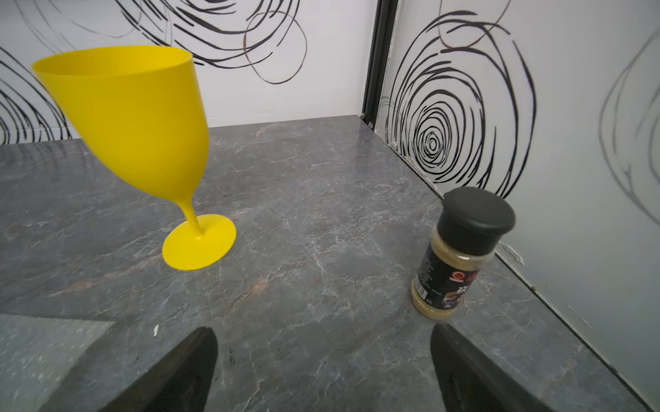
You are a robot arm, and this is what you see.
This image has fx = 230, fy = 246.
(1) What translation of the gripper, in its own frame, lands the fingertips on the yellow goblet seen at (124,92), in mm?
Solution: You'd move 113 millimetres left, 83 millimetres up and 78 millimetres forward.
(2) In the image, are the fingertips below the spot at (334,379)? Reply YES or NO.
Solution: NO.
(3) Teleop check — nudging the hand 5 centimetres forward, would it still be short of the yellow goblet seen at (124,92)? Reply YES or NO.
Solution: YES.
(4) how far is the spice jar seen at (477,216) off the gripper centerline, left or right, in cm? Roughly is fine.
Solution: I'd say 9 centimetres right.
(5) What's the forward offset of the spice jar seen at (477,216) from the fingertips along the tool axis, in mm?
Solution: 62 millimetres forward.
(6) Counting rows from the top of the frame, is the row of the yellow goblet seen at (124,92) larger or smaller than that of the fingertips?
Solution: The row number is smaller for the yellow goblet seen at (124,92).
